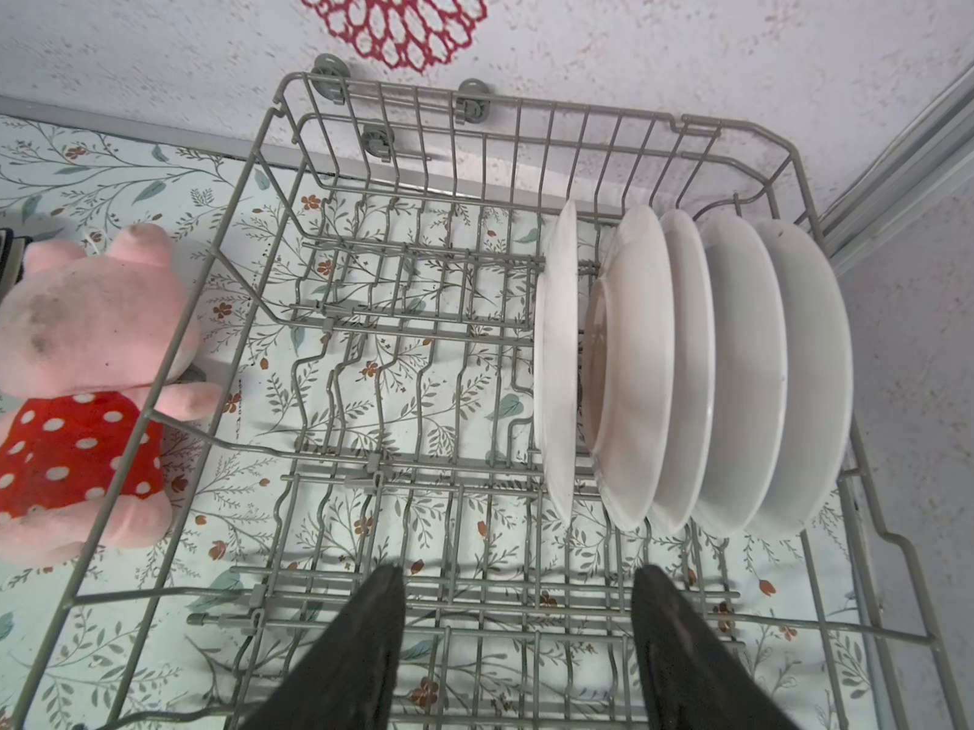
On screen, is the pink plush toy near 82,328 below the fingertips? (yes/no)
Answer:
no
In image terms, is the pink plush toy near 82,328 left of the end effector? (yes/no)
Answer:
yes
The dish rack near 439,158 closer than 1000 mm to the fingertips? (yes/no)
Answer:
yes
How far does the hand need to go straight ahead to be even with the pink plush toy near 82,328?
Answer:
roughly 0.176 m
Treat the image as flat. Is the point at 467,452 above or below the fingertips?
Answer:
above
